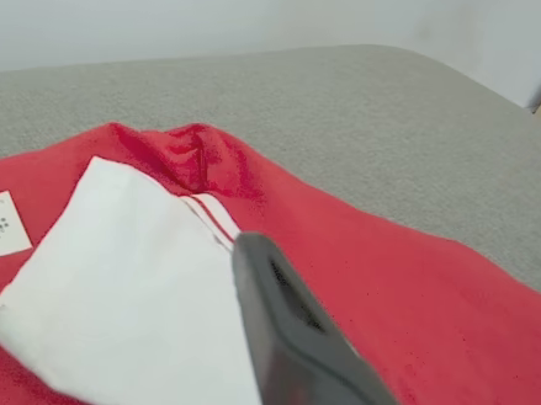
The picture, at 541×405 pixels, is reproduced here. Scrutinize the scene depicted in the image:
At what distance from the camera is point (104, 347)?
175 mm

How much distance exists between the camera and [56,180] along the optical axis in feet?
0.784

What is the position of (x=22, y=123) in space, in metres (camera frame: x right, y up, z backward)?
(-0.135, 0.045, -0.316)

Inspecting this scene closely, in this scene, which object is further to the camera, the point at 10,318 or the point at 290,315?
the point at 10,318

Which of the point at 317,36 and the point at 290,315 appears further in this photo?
the point at 317,36

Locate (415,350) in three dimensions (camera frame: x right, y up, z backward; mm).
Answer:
(51, -55, -243)

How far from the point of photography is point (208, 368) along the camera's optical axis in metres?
0.189

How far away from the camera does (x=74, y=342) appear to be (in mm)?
171

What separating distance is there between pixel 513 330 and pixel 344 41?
66.2 centimetres

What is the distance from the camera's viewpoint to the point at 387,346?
0.238 meters

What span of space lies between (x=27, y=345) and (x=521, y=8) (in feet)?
3.723

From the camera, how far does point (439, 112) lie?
533 millimetres

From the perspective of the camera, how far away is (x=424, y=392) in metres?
0.230

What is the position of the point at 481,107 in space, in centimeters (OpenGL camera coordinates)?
(17.5, 8.2, -58.6)

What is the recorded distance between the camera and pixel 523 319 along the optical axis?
11.11 inches

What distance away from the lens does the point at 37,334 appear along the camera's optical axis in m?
0.165

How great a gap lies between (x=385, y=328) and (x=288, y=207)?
6.5 centimetres

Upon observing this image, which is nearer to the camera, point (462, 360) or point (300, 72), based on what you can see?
point (462, 360)

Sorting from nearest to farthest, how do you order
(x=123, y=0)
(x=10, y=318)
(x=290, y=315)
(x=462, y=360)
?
(x=290, y=315) → (x=10, y=318) → (x=462, y=360) → (x=123, y=0)

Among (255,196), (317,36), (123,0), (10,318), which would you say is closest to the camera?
(10,318)

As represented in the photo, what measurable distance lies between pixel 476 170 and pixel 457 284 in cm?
19.3

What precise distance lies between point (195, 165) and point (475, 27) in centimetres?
89.2

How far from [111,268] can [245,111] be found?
233mm
